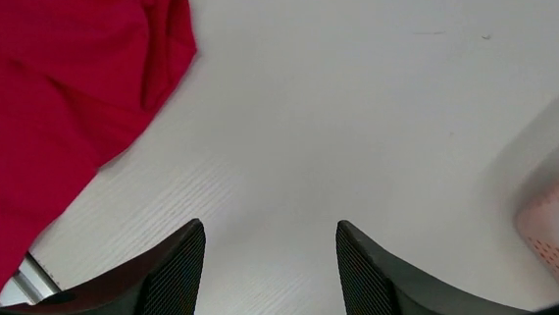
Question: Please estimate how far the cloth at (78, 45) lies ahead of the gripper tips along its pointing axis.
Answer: About 22.8 cm

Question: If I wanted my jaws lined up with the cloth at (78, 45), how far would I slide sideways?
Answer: Left by 17.2 cm

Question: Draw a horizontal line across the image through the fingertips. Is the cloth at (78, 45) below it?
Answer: No

